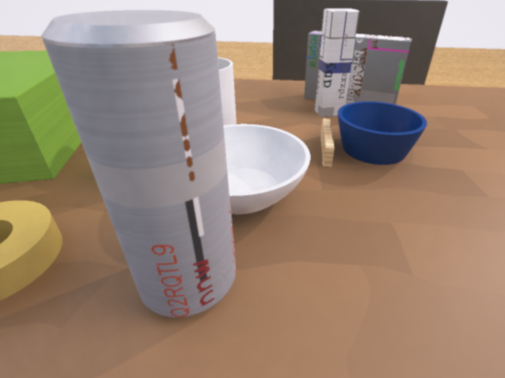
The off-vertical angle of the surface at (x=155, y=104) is 0 degrees.
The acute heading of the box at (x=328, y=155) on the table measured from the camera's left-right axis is 81 degrees.
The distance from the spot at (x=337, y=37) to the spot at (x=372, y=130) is 10.7 cm.
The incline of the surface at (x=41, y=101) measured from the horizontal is 90 degrees.
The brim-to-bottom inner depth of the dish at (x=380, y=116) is 2.7 cm.
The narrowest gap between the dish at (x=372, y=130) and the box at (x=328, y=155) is 0.8 cm.
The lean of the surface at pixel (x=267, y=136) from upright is 21 degrees.
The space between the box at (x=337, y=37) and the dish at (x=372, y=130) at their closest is 4.9 cm.
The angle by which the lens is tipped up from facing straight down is 54 degrees.
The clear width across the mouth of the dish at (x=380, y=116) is 7.4 cm.
